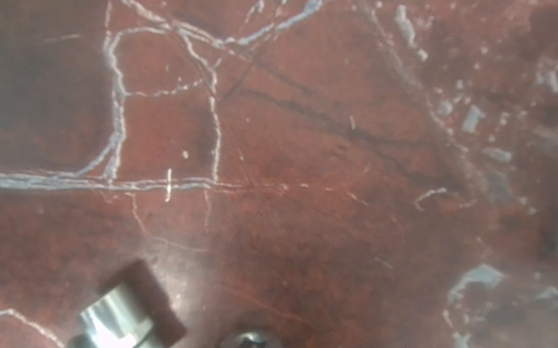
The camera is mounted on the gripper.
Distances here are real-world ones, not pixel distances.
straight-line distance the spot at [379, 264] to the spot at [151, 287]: 70 millimetres.
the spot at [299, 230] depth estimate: 96 millimetres.
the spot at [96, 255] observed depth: 93 millimetres.
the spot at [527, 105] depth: 100 millimetres.
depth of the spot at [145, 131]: 94 millimetres.
